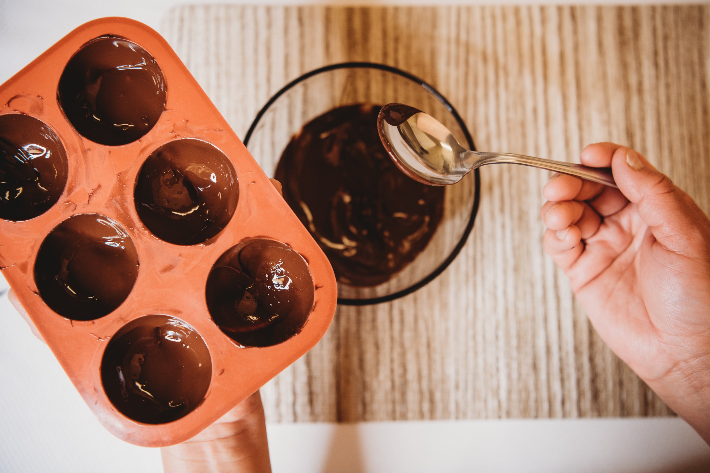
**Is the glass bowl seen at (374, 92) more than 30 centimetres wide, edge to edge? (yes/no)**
No

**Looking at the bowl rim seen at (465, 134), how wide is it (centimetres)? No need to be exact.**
About 15 centimetres, judging by the image.

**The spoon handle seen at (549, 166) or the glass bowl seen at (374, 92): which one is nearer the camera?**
the spoon handle

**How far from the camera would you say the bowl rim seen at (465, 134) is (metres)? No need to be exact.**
Roughly 0.30 metres.

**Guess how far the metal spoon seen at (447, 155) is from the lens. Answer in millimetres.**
Looks like 286 millimetres.

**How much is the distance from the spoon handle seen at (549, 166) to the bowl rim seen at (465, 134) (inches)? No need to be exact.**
Looks like 2 inches.

